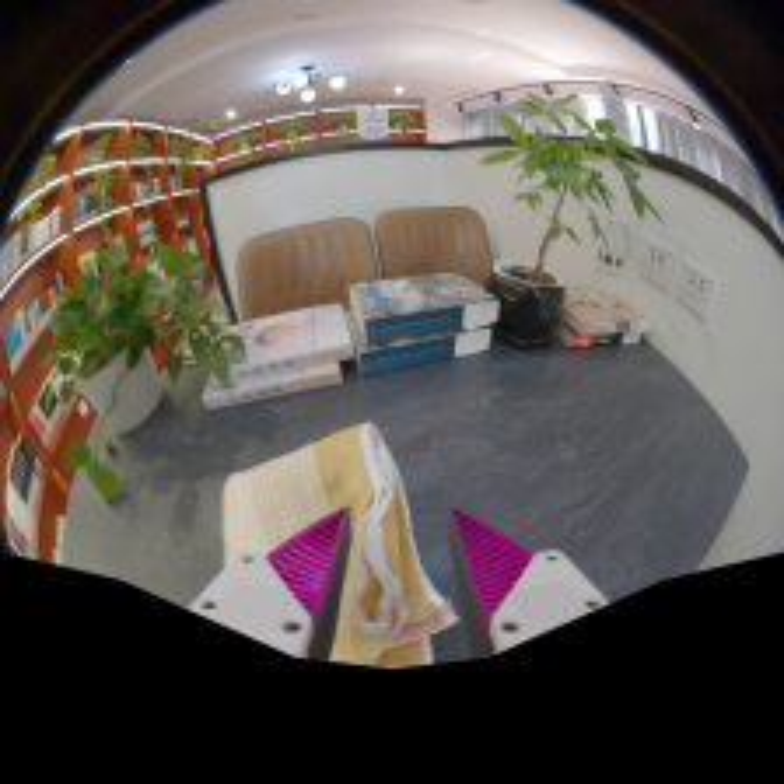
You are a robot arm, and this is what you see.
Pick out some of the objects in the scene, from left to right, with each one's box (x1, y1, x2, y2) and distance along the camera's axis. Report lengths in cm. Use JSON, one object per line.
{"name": "white book", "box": [203, 364, 343, 410], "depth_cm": 41.9}
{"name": "white book", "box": [228, 304, 354, 382], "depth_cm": 44.6}
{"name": "brown leather chair", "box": [238, 217, 378, 318], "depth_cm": 81.5}
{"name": "brown leather chair", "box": [374, 206, 494, 287], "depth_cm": 93.3}
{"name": "black plant pot", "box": [486, 273, 564, 346], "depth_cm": 43.1}

